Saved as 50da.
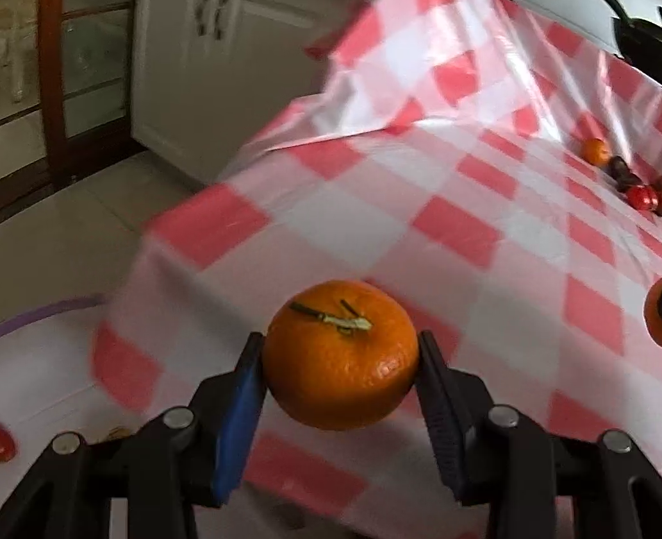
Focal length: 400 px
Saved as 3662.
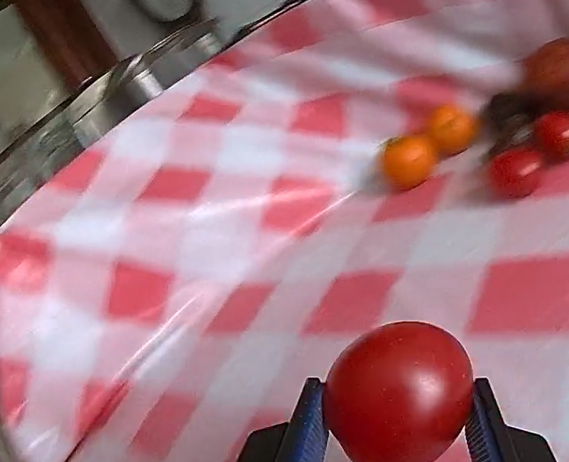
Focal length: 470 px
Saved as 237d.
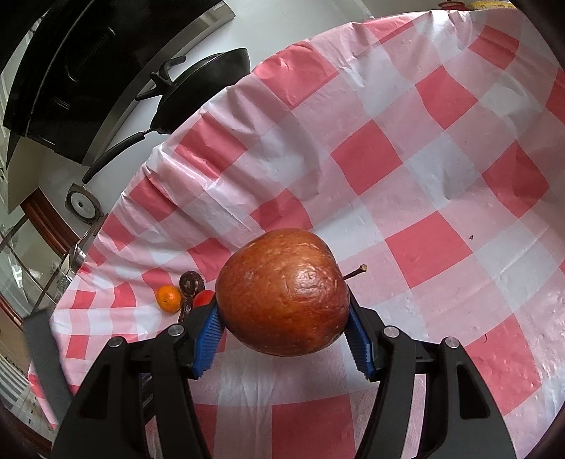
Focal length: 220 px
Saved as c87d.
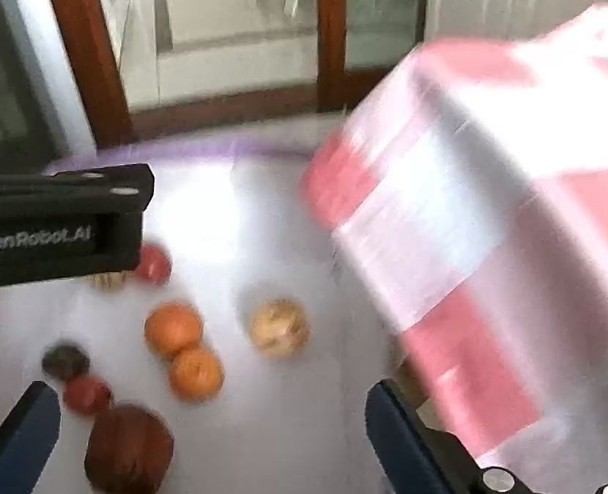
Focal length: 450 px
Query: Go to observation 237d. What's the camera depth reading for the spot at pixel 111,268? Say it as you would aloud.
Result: Twelve inches
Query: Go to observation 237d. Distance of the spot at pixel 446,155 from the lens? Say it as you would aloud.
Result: Six inches
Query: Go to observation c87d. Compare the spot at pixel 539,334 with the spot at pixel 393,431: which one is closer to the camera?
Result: The spot at pixel 393,431
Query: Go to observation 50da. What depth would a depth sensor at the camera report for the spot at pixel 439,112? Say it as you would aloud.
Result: Fifteen inches
